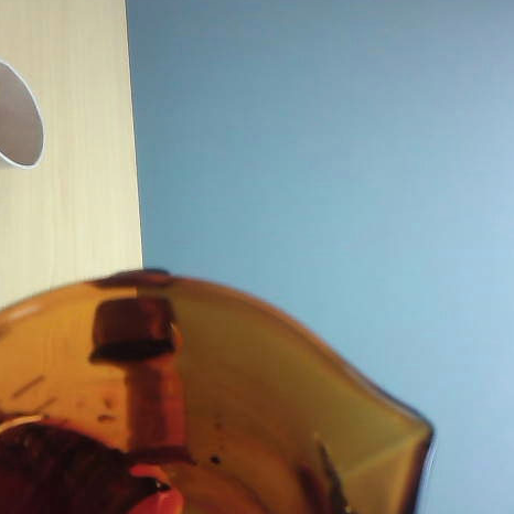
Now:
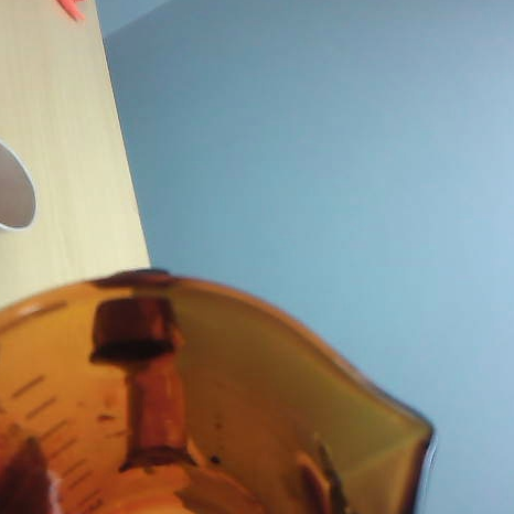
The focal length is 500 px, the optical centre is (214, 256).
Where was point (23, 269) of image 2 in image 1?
[16, 210]
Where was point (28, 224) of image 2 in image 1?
[33, 163]
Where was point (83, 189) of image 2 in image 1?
[86, 138]
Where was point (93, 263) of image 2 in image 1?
[85, 215]
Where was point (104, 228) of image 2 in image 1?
[101, 183]
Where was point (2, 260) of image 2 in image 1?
out of view
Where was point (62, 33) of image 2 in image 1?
out of view
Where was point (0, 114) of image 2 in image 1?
[13, 45]
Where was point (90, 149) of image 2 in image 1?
[99, 99]
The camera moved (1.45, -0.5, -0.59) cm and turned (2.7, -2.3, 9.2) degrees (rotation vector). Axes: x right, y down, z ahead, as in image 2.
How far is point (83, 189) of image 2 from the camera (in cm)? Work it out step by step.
In image 1: (86, 138)
Lens distortion: small
Without the rotation = (86, 138) rotated by (-2.7, 2.3, -9.2) degrees = (93, 183)
Parallax in x = 93 - 83 = 10 px
Pixels from centre = 93 - 214 = -121 px
Depth = (focal length · move right - pixels from centre · move ahead) / parallax = (500 · 1.45 - (-121) · (-0.59)) / 10 = (725 - 71.39) / 10 = 653.61 / 10 = 65.4 cm
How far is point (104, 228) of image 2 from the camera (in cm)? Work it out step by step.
In image 1: (101, 183)
Lens distortion: small
Without the rotation = (101, 183) rotated by (-2.7, 2.3, -9.2) degrees = (114, 224)
Parallax in x = 114 - 104 = 10 px
Pixels from centre = 114 - 214 = -100 px
Depth = (focal length · move right - pixels from centre · move ahead) / parallax = (500 · 1.45 - (-100) · (-0.59)) / 10 = (725 - 59) / 10 = 666 / 10 = 66.6 cm
